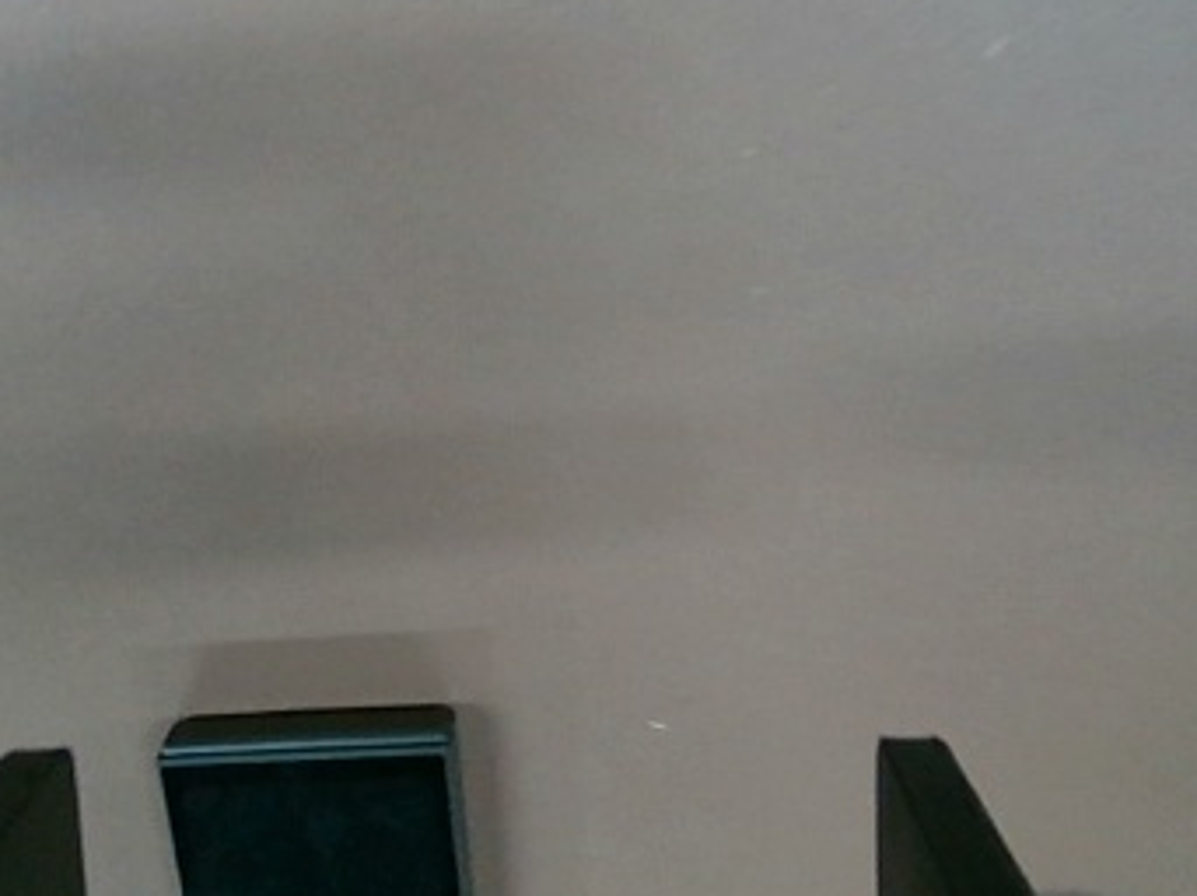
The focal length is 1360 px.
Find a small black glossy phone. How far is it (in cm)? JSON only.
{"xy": [316, 820], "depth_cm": 32.4}
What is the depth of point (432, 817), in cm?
32.3
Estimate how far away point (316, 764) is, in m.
0.320
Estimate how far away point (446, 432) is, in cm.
31.9
